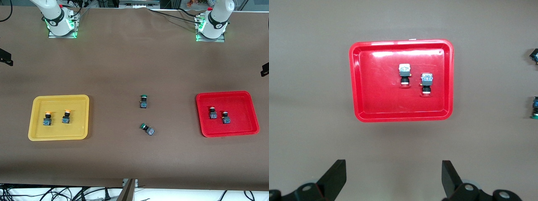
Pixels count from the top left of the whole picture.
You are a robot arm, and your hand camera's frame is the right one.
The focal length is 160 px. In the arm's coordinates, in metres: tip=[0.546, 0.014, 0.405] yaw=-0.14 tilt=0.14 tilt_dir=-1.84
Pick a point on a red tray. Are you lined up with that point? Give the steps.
Red tray: at (359, 83)
Where the gripper would land: (403, 93)
Gap right in the image ≈ -0.149 m
Gap up in the image ≈ 0.040 m
Image right, in the arm's axes = (cos(yaw), sin(yaw)) = (cos(-0.14), sin(-0.14)) = (0.990, -0.140)
Image up, in the arm's axes = (-sin(yaw), cos(yaw)) = (0.140, 0.990)
Move = gap right × image right + gap up × image up = -0.149 × (0.990, -0.140) + 0.040 × (0.140, 0.990) = (-0.142, 0.060) m
Goal = tip + move = (0.546, 0.014) + (-0.142, 0.060) = (0.404, 0.074) m
Distance to move = √((-0.142)² + 0.060²) = 0.154 m
Lined up (within 0.02 m)? 0.154 ≥ 0.02, so no
